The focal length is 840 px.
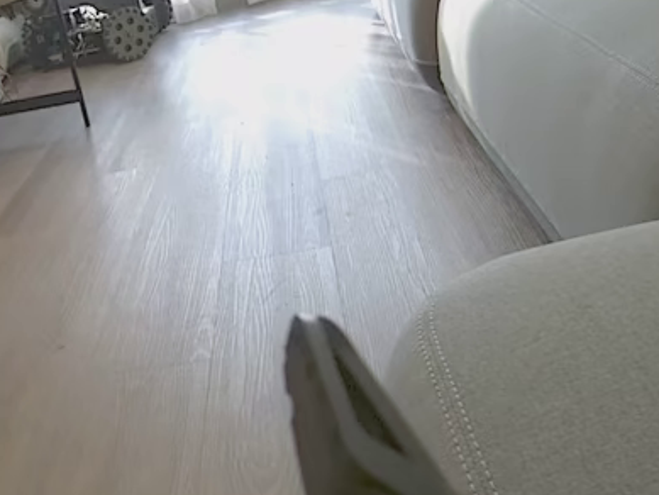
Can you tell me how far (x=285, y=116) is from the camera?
2085mm

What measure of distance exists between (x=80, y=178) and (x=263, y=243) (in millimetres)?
693

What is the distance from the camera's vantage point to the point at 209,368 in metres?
1.115

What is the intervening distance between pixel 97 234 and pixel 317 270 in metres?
0.498

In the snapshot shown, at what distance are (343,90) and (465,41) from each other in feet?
2.586

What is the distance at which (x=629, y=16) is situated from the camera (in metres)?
0.967

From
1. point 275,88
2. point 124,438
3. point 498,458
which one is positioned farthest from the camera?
point 275,88

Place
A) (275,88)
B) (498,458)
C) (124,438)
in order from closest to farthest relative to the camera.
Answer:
(498,458)
(124,438)
(275,88)

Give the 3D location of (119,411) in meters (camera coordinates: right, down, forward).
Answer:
(-0.264, 0.210, 1.051)

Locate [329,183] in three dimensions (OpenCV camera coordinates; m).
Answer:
(-0.004, -0.119, 1.635)

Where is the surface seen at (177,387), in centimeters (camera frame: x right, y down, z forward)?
(-19.6, 18.3, 108.7)

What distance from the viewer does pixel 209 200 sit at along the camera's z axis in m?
1.656

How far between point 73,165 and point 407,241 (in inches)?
40.26

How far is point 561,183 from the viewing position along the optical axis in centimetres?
103.6

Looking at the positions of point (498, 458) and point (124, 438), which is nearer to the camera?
point (498, 458)

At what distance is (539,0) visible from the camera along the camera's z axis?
1.169 m

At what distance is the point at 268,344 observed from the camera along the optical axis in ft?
3.781

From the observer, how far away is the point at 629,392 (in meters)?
0.401

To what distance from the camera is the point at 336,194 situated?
1.582 meters

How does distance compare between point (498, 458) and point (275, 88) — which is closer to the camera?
point (498, 458)

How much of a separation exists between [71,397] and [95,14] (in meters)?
2.530

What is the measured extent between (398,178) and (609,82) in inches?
28.05
